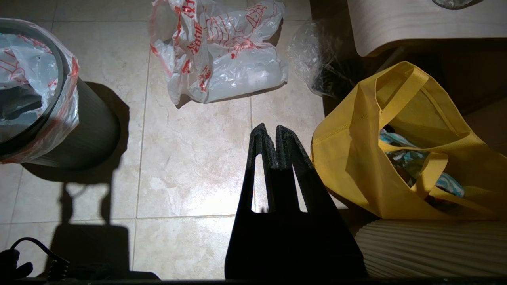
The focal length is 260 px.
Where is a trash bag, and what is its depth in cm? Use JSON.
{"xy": [220, 62], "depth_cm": 69.6}
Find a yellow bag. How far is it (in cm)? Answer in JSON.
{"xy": [398, 98], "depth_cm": 43.3}
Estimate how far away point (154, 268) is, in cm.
62.3
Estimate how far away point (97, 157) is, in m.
0.646
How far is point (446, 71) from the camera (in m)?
0.738
